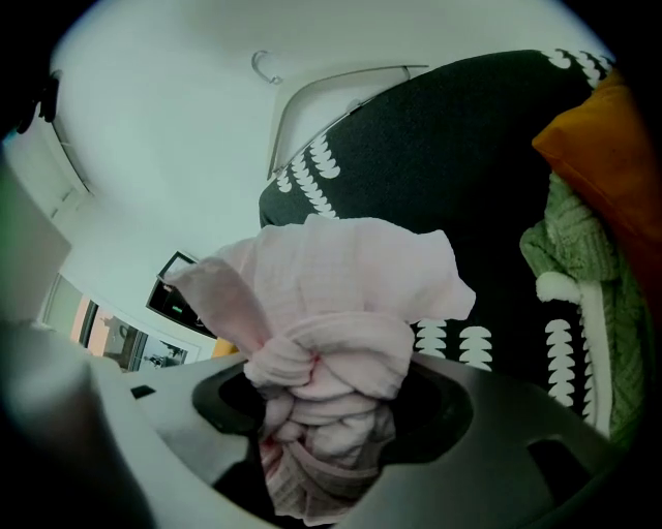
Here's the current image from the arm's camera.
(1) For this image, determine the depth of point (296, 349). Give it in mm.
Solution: 64 millimeters
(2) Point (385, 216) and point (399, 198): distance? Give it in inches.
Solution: 1.8 inches
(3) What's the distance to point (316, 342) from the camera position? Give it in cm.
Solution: 6.4 centimeters
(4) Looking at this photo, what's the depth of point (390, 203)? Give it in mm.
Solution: 265 millimeters
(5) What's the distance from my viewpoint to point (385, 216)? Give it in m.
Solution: 0.288 meters
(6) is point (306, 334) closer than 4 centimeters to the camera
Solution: no
